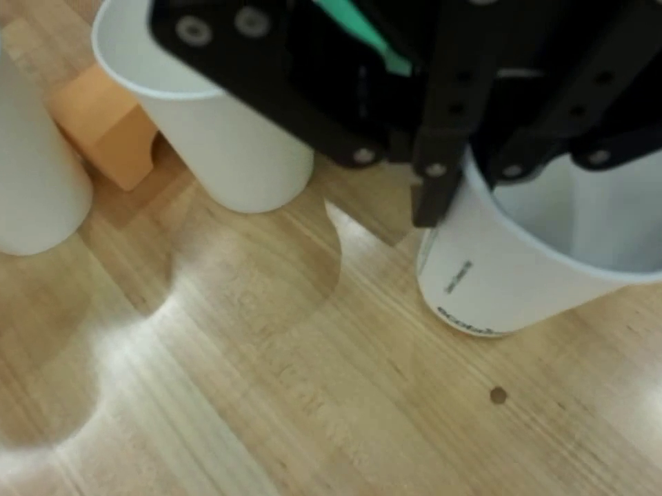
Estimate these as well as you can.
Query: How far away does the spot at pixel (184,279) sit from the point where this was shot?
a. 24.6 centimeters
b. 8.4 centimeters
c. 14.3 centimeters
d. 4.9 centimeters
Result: a. 24.6 centimeters
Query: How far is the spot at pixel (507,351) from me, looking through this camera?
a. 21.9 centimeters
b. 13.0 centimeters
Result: a. 21.9 centimeters
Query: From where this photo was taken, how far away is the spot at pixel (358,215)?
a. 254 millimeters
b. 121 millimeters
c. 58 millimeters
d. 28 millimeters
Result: a. 254 millimeters
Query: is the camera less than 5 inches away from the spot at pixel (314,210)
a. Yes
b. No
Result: b. No
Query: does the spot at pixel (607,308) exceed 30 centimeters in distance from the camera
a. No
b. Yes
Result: a. No
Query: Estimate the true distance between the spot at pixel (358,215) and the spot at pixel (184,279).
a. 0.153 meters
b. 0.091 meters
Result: b. 0.091 meters
